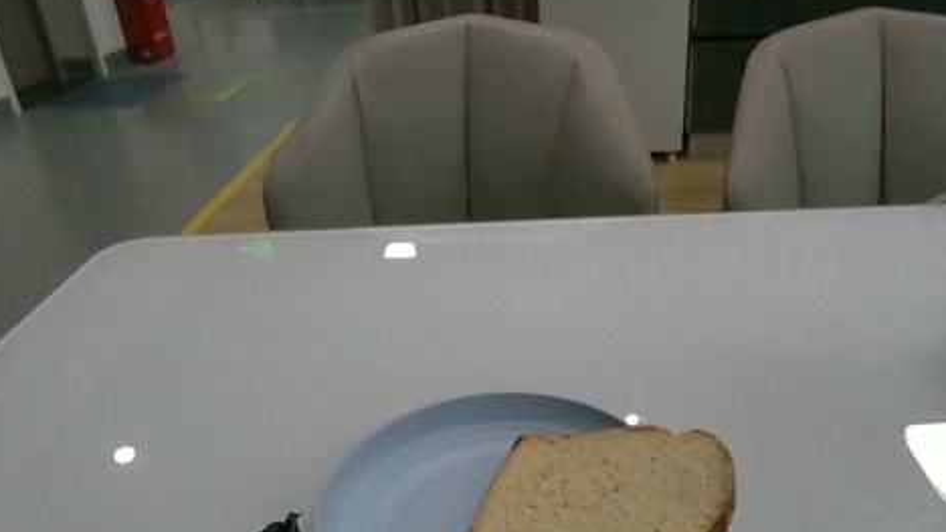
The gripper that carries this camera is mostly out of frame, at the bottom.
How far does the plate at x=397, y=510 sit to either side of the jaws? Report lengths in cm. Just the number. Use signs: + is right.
-9.1
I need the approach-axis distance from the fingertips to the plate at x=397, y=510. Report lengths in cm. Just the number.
28.0
